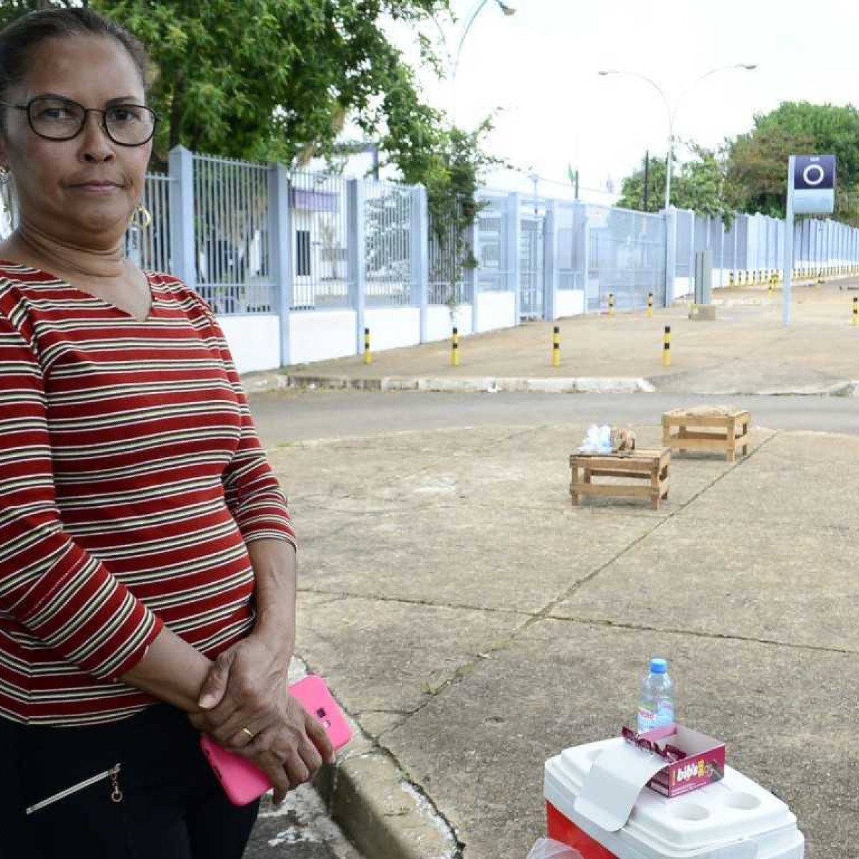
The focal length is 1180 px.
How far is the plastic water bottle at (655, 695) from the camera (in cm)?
289.1
